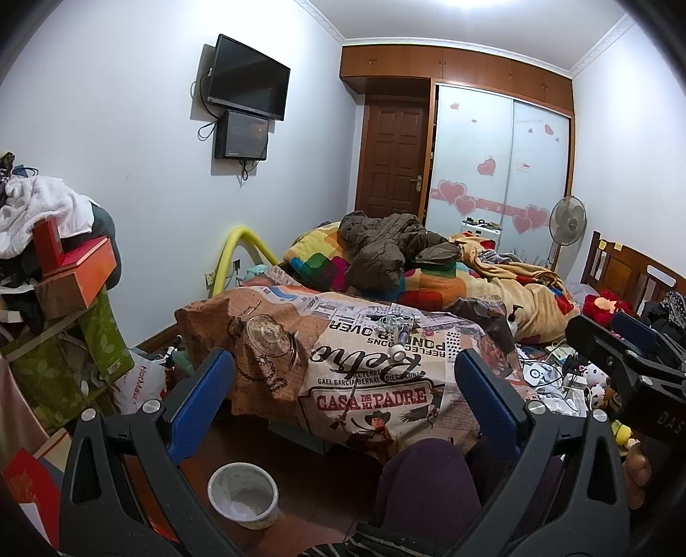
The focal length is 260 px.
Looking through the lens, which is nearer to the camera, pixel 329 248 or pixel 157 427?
pixel 157 427

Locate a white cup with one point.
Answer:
(243, 495)

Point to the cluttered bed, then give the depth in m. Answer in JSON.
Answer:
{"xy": [365, 343], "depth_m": 0.665}

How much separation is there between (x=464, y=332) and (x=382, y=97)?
3182mm

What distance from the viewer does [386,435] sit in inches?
19.74

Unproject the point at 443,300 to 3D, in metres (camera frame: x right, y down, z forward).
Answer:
(0.362, 0.087, 0.910)

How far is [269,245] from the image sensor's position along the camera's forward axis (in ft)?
6.520

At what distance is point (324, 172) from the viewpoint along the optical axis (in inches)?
100.80

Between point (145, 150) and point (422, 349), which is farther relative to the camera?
point (145, 150)

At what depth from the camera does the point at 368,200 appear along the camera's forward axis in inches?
129.49

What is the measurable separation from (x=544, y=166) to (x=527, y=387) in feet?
7.910

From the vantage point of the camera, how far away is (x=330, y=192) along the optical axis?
2806 mm

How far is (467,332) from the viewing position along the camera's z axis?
73.7 centimetres

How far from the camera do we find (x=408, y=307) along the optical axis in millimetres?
868

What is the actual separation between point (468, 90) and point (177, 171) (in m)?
2.597

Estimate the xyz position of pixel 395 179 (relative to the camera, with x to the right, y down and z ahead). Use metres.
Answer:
(0.637, -1.201, 3.067)

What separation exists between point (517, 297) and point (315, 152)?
212.4cm

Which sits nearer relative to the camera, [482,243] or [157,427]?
[157,427]

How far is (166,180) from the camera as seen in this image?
3.334 ft
